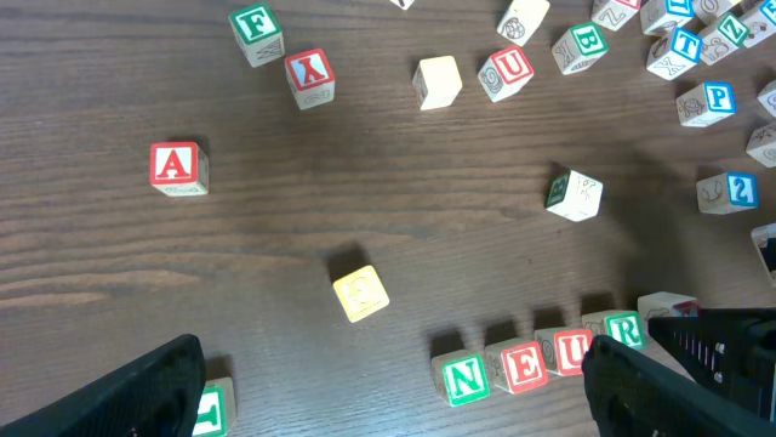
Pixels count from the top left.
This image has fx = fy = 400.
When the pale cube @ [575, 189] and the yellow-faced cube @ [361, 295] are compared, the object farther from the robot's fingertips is the pale cube.
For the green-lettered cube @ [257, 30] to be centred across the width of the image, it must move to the right.
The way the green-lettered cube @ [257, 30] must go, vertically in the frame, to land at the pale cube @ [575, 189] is down.
